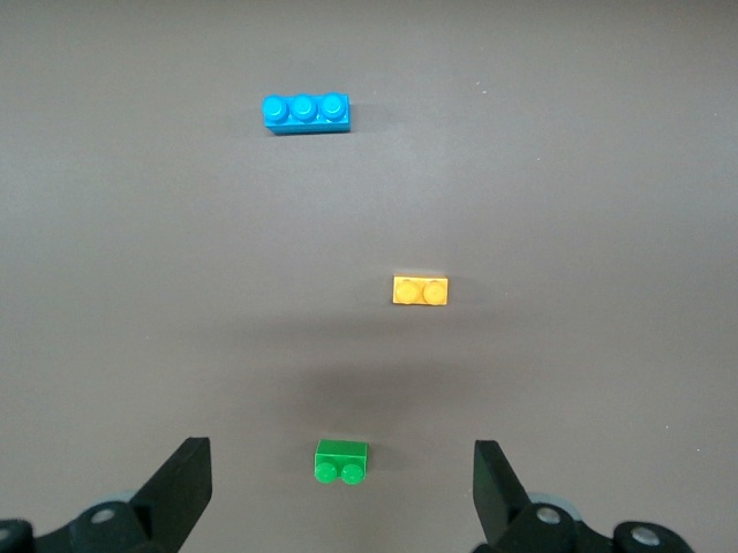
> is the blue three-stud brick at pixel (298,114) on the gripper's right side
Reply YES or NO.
NO.
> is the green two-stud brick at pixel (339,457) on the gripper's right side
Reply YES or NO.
NO.
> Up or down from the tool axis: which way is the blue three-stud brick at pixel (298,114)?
Go up.
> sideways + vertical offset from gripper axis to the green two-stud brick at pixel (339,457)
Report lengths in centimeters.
Shift 3.1 cm left and 18.8 cm down.
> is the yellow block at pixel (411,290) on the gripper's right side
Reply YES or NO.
YES.
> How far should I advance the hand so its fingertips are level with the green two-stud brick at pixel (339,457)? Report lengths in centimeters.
Roughly 36.8 cm.
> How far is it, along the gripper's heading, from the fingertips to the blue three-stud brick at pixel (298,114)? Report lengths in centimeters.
Approx. 34.0 cm.
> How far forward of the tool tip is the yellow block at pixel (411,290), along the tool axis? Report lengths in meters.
It's 0.352 m.
